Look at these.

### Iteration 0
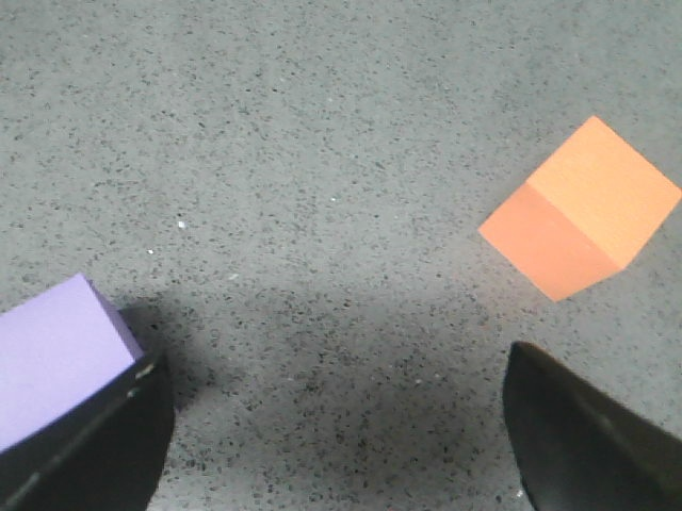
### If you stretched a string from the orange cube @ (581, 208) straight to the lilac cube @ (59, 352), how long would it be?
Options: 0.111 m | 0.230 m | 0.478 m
0.230 m

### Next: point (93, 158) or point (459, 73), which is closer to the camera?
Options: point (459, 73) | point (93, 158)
point (93, 158)

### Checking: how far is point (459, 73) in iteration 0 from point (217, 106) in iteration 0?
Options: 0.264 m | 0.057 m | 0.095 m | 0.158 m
0.158 m


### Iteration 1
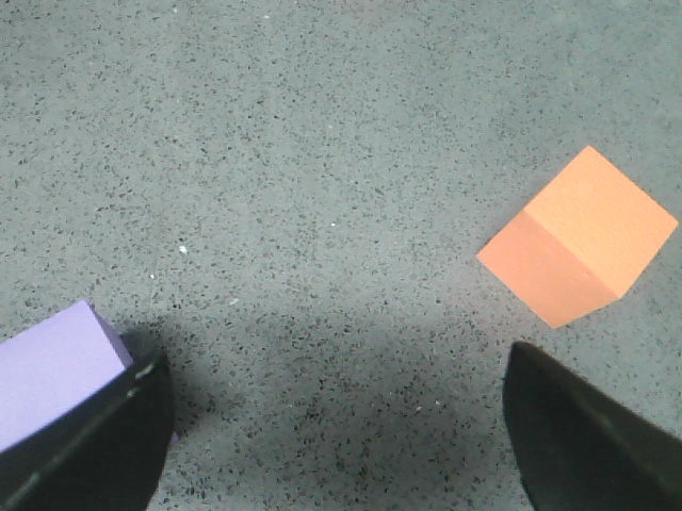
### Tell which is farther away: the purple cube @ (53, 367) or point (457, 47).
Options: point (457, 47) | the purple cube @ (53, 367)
point (457, 47)

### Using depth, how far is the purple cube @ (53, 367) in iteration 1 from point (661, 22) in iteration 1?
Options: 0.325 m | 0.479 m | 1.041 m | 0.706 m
0.479 m

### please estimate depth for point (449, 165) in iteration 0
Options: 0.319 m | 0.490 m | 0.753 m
0.319 m


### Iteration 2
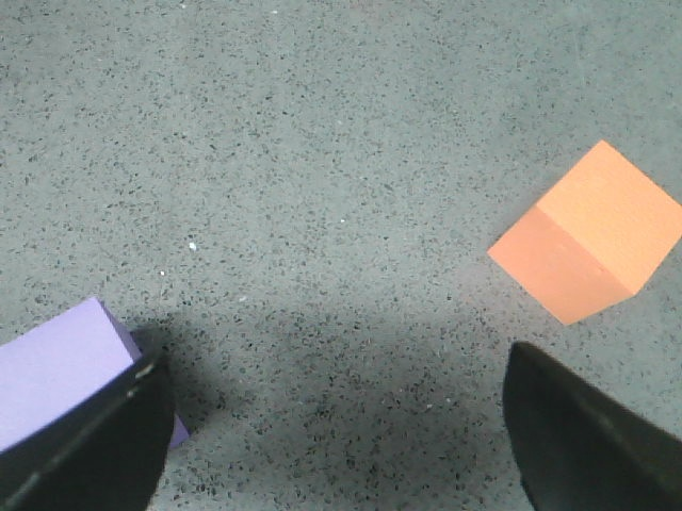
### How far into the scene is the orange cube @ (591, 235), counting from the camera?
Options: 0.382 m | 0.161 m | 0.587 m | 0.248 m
0.248 m


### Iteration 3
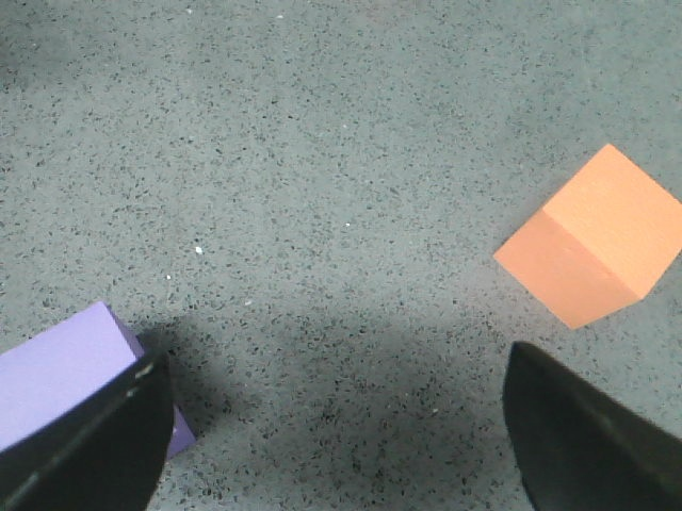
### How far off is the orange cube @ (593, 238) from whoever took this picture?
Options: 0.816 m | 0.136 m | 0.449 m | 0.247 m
0.247 m

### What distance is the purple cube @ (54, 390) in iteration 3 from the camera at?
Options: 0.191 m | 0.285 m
0.191 m

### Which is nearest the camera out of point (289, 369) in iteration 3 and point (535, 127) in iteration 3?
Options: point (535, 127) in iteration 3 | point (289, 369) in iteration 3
point (289, 369) in iteration 3

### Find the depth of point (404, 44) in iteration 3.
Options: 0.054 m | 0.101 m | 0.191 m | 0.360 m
0.360 m

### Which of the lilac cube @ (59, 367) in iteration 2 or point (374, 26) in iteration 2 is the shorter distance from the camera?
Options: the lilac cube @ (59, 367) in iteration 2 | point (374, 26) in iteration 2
the lilac cube @ (59, 367) in iteration 2

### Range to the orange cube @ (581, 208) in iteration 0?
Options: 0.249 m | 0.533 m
0.249 m

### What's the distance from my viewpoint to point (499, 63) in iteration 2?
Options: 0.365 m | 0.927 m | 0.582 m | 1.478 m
0.365 m

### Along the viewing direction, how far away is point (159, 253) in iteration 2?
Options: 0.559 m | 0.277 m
0.277 m

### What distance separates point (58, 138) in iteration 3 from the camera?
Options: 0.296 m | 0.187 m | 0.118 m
0.296 m

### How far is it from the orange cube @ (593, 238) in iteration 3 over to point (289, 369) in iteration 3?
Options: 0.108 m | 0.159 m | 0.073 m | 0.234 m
0.159 m

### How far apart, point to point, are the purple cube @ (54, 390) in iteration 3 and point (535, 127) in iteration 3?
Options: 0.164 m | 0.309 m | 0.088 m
0.309 m

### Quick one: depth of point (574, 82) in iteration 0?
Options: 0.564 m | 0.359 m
0.359 m

